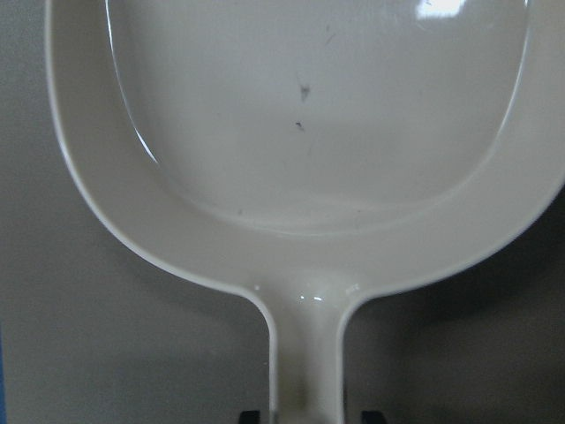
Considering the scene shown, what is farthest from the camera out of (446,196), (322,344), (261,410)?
(261,410)

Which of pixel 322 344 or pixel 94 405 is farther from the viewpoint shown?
pixel 94 405

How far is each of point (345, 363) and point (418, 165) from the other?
0.11 m

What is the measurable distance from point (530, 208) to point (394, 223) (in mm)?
56

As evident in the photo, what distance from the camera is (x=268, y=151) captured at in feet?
0.67

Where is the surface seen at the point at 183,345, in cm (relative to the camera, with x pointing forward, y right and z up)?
(23.2, -5.6, -7.4)

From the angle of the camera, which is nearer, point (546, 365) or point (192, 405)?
point (546, 365)

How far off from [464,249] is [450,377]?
0.09 m

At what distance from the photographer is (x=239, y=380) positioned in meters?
0.23

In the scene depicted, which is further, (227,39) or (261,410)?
(261,410)

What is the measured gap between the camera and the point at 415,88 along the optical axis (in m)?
0.20

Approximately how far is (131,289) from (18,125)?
11.1 cm

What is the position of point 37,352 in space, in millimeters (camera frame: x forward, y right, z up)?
(243, -146, -82)

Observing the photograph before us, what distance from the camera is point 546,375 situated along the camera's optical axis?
0.693 feet

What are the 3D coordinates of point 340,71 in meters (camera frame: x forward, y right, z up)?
(0.197, 0.028, 0.068)

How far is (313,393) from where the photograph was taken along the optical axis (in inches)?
6.26

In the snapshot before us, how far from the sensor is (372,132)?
0.20 m

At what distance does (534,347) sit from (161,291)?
201mm

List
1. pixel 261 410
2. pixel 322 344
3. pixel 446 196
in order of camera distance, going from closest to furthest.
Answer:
pixel 322 344 → pixel 446 196 → pixel 261 410

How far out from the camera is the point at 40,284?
0.24 m

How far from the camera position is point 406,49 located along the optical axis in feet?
0.63

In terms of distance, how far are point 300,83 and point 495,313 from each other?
153 millimetres

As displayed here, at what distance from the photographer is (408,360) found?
21.9 cm
